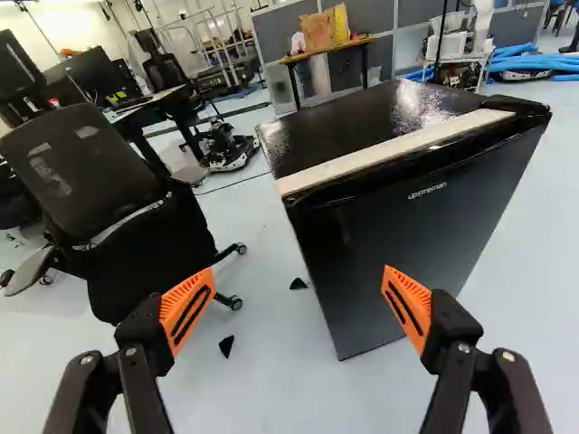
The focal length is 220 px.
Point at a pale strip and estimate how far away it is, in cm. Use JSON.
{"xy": [346, 165], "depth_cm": 34.7}
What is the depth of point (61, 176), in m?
0.748
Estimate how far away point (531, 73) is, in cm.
223.6
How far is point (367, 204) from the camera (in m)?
0.343
